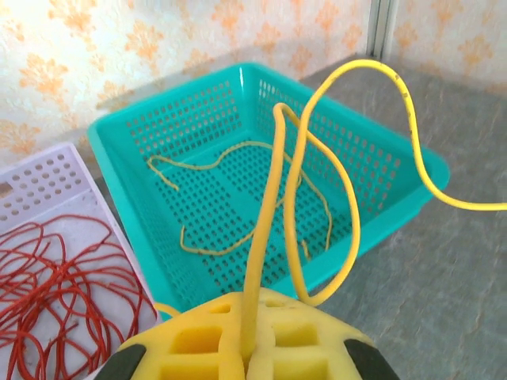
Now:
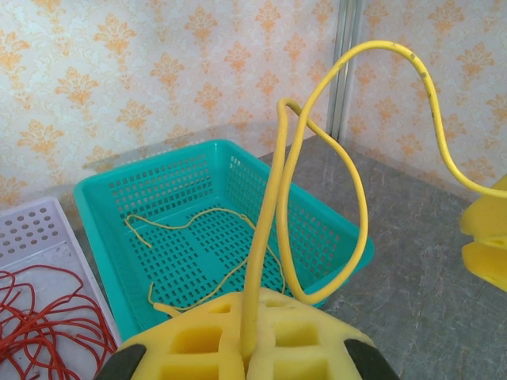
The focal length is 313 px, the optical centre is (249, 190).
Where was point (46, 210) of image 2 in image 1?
[63, 156]
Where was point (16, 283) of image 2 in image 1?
[44, 234]
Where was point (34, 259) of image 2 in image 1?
[61, 209]
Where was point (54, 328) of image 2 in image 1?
[87, 277]
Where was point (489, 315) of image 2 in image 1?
out of view
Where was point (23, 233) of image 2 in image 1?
[45, 183]
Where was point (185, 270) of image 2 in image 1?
[218, 211]
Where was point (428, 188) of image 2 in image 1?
[501, 102]
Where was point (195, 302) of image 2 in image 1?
[231, 245]
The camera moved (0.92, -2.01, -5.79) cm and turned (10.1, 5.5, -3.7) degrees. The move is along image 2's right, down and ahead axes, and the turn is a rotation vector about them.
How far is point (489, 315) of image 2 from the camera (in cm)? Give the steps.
Same point in image 1: out of view, so can't triangulate
Estimated depth: about 37.6 cm
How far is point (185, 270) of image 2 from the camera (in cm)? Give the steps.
Same point in image 1: (218, 211)
Lens distortion: small
Without the rotation = (218, 211) rotated by (-10.1, -5.5, 3.7) degrees = (183, 265)
Shift in y = 265 - 270 = -5 px, too small to triangulate
Estimated depth: about 44.2 cm
